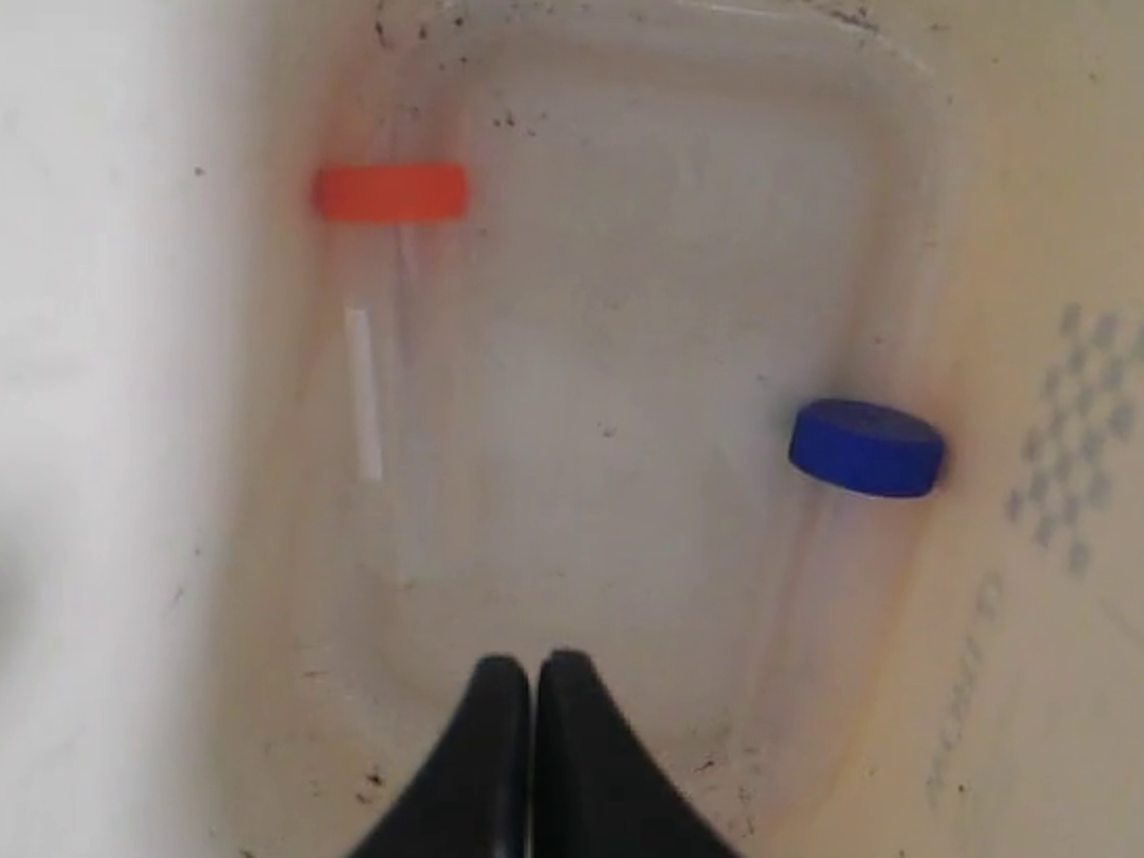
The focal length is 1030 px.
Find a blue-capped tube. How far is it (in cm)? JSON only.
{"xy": [869, 443], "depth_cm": 23.5}
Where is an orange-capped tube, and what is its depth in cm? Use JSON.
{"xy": [391, 193], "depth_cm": 23.3}
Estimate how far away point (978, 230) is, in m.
0.238
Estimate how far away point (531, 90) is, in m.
0.250
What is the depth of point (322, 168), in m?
0.244
